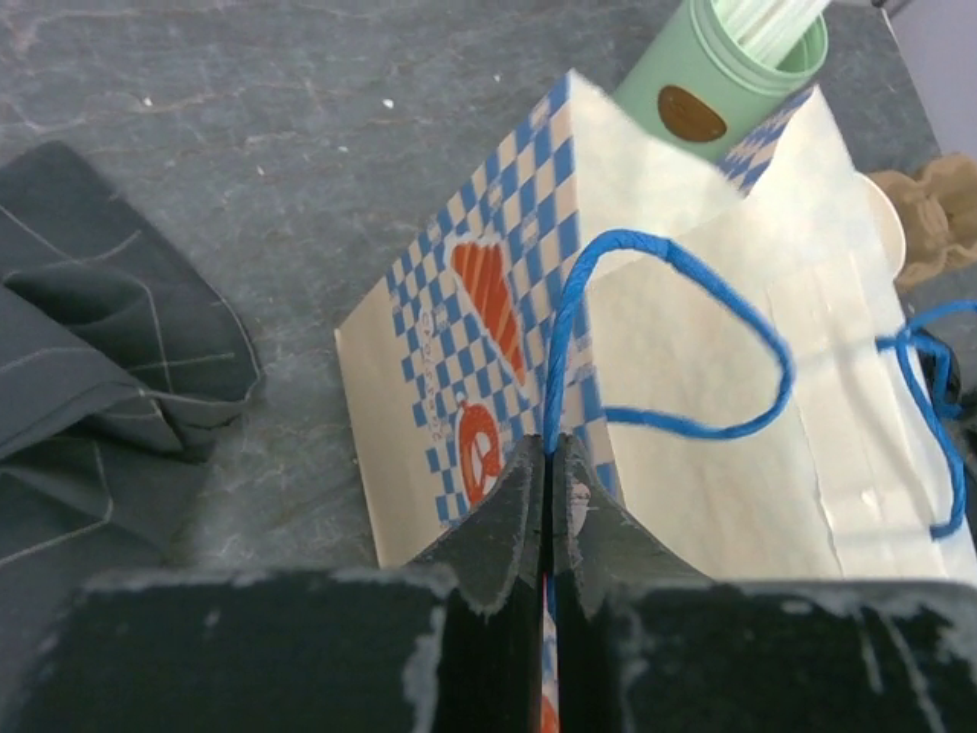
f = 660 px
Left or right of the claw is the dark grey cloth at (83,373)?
Left
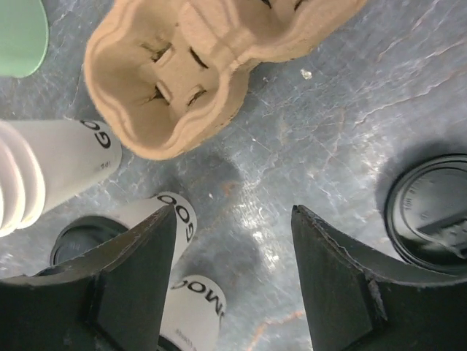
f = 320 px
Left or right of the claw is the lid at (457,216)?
Right
